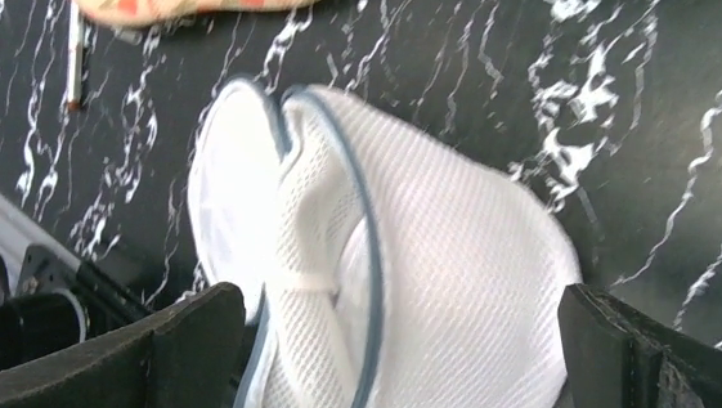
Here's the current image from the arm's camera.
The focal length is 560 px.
Question: What distance is point x=511, y=30 from the camera at, in m?
Answer: About 0.311 m

Question: Check which of point x=182, y=101 and point x=555, y=31 is farther from the camera.
Answer: Point x=182, y=101

Question: Point x=555, y=31 to point x=608, y=209, how far, in m?
Answer: About 0.101 m

Question: Say which is nearer to the lens: point x=650, y=326 or point x=379, y=149.
Answer: Point x=650, y=326

Question: How far away from the viewer does point x=608, y=209 sit, in m?
Answer: About 0.278 m

